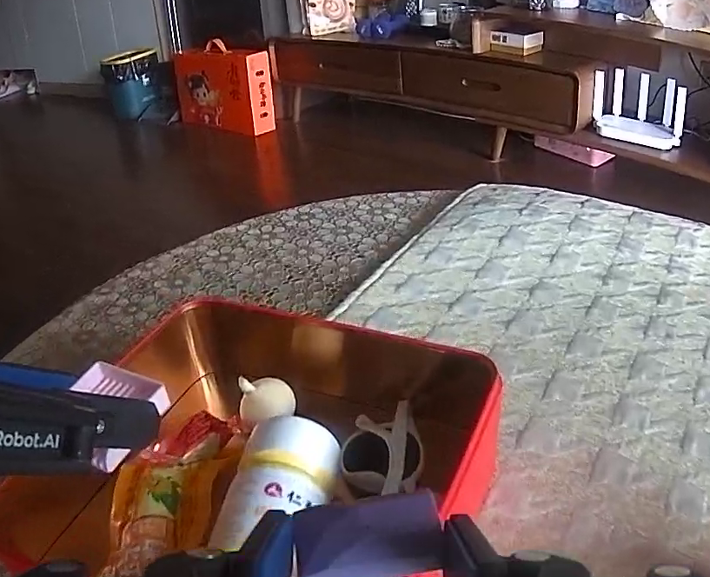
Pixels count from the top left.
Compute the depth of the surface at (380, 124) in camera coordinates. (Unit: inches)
roughly 89.8 inches

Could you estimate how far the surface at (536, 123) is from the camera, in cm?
roughly 175.0 centimeters

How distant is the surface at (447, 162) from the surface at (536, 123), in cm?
roughly 31.1 centimeters

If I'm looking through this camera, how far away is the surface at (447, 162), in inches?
roughly 76.5 inches

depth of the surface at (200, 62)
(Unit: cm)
roughly 234.6 centimeters

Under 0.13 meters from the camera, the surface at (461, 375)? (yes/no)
no

